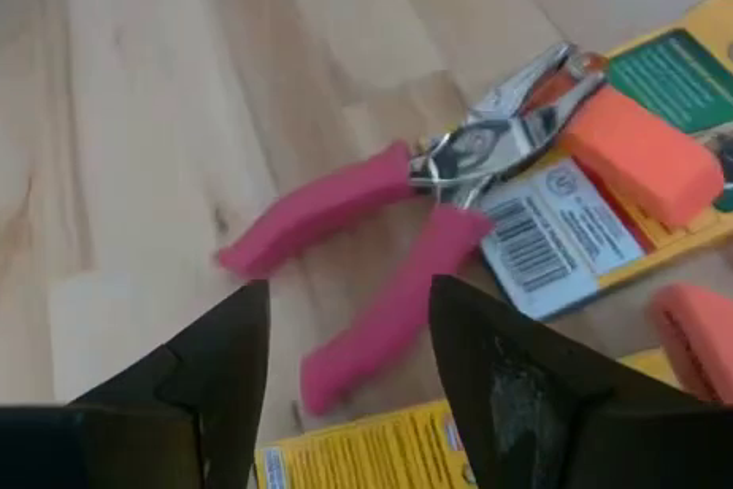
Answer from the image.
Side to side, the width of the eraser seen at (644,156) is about 0.9 inches.
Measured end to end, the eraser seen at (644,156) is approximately 1.8 inches.
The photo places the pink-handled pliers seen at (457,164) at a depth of 6.2 inches.
